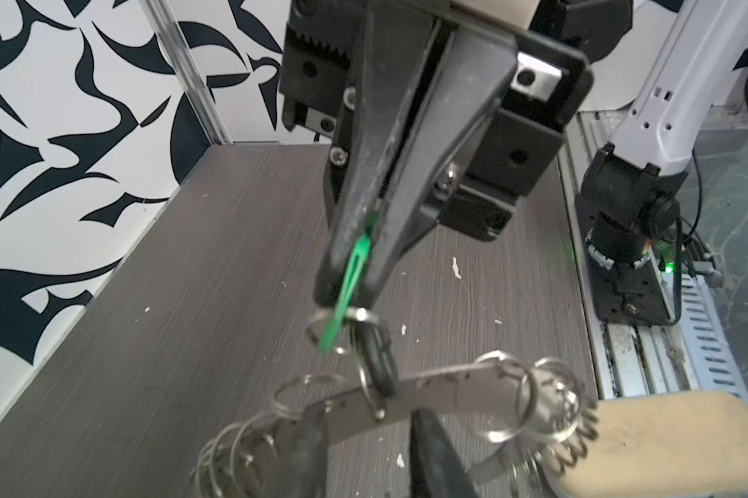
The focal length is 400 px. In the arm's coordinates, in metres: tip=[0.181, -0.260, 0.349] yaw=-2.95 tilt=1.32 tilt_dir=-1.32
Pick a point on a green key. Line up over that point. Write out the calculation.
Green key: at (346, 292)
Spot straight below the gripper: (362, 437)
Offset right in the image ≈ 0.005 m (as if seen from straight overhead; perspective puts the point's pixel left of the landing spot)
Offset up in the image ≈ 0.010 m
Image right, in the arm's axes = (cos(yaw), sin(yaw)) = (cos(-2.95), sin(-2.95)) = (-0.982, -0.190)
Image up, in the arm's axes = (-sin(yaw), cos(yaw)) = (0.190, -0.982)
Move = offset right * image right + offset up * image up = 0.005 * (-0.982, -0.190) + 0.010 * (0.190, -0.982) = (-0.003, -0.011) m
New position = tip + move = (0.181, -0.260) + (-0.003, -0.011) = (0.178, -0.271) m
Distance to move = sqrt((-0.003)^2 + (-0.011)^2) = 0.011 m
Already lined up (within 0.02 m)? 0.011 < 0.02, so yes
